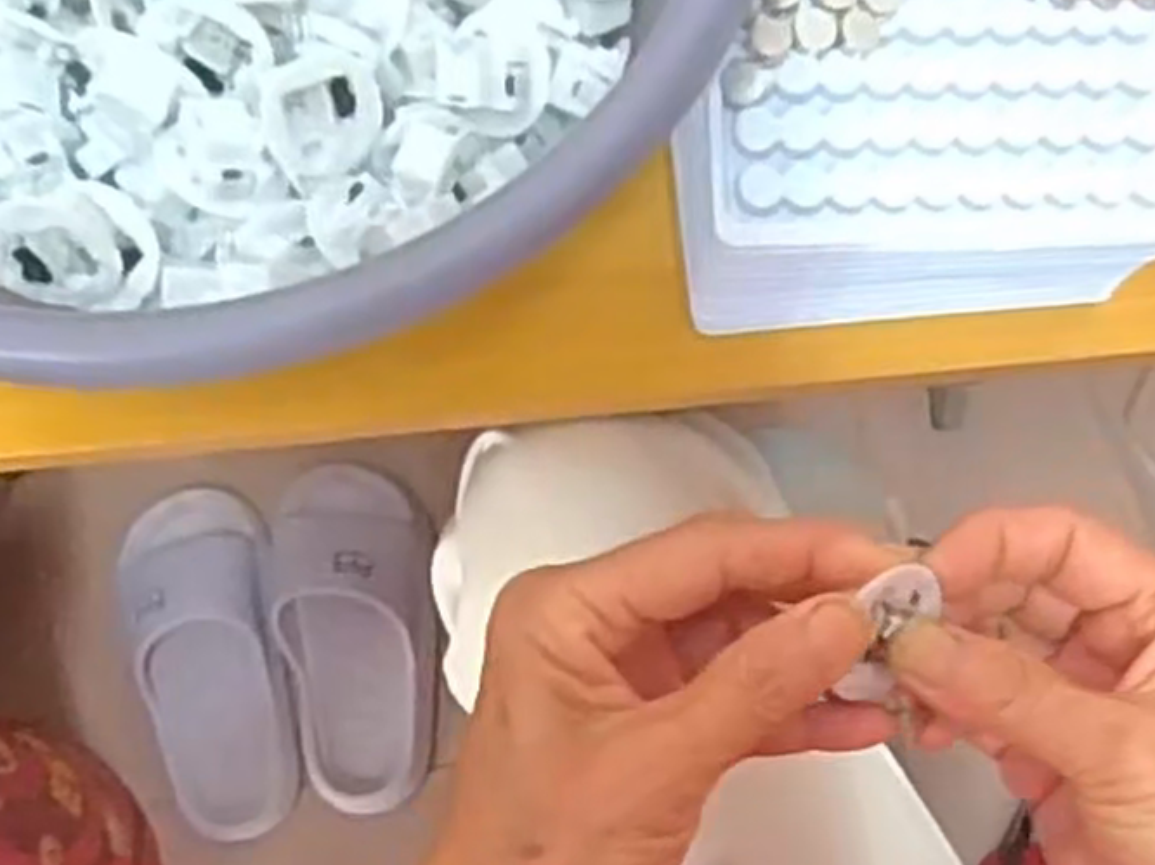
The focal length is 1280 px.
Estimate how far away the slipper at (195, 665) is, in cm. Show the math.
Opposite edges: (175, 492), (238, 845)
Real span parallel to the image plane ≈ 23.2 cm
Span in pixels = √((238 - 175)² + (845 - 492)²) = 359 px
Distance = focal length · real span / span in pixels = 1280 · 23.2 / 359 = 82.7 cm
